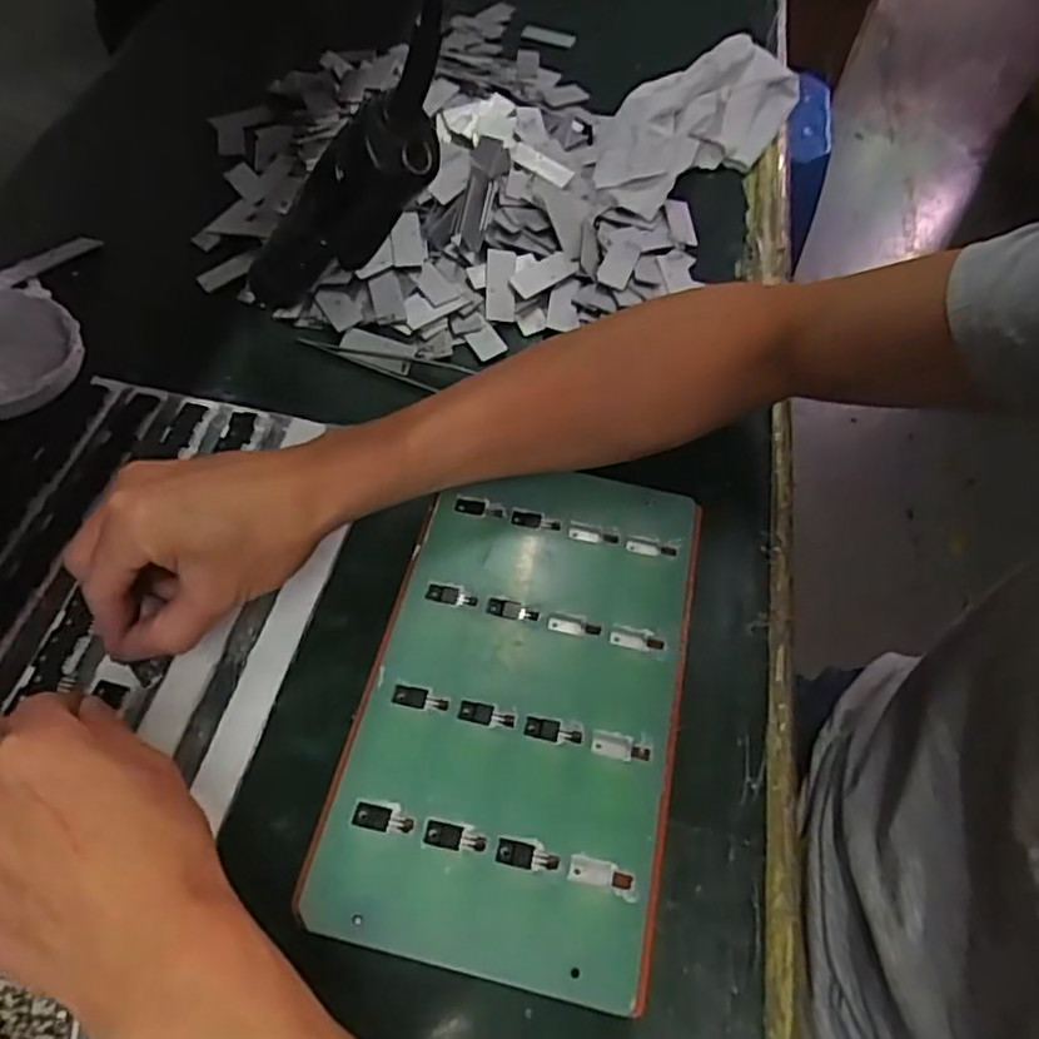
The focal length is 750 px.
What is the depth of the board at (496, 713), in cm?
37.0
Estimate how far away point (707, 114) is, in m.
0.585
